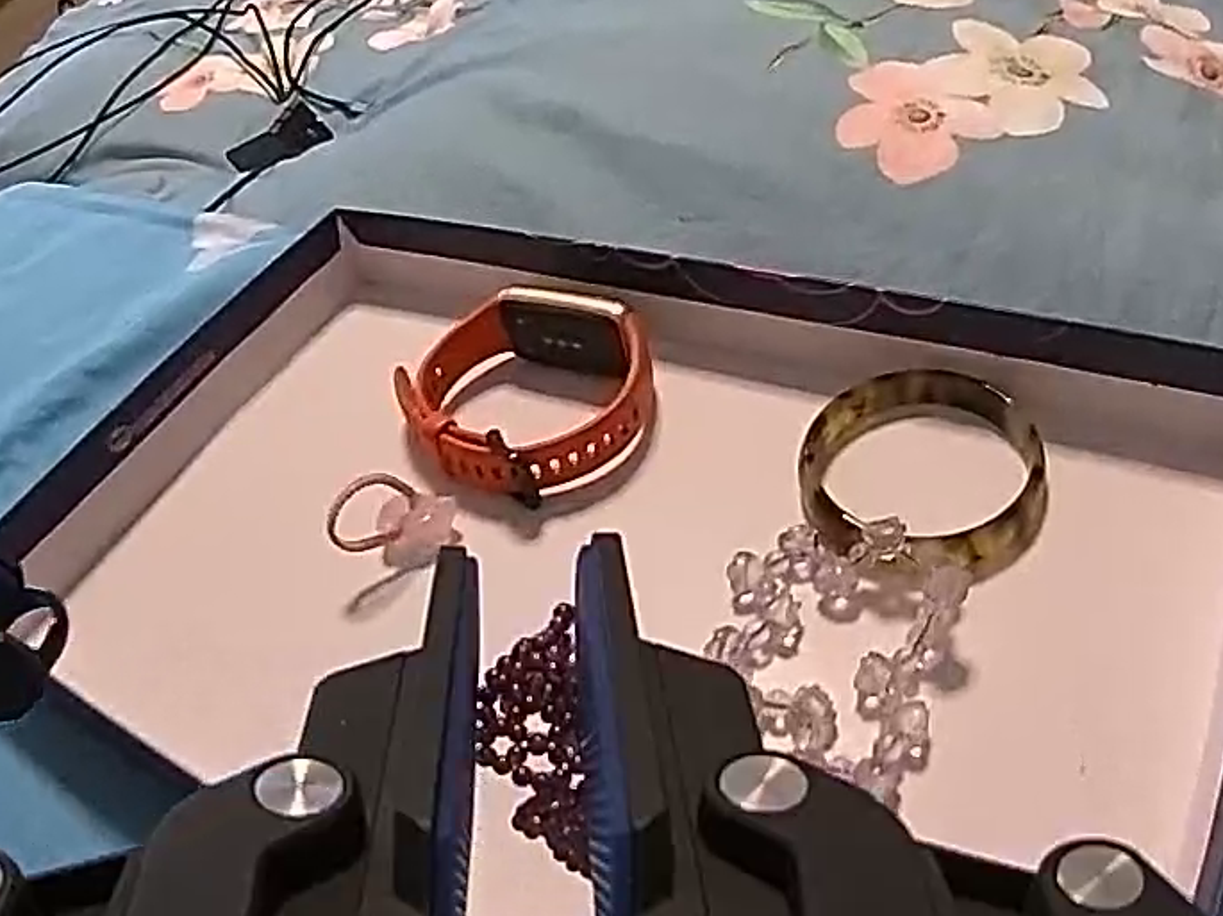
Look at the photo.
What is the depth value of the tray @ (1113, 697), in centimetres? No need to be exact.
approximately 20 cm
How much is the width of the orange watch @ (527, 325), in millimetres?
approximately 68 mm
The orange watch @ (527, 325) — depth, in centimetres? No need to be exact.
approximately 32 cm
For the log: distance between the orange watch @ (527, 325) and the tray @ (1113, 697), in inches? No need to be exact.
approximately 7 in
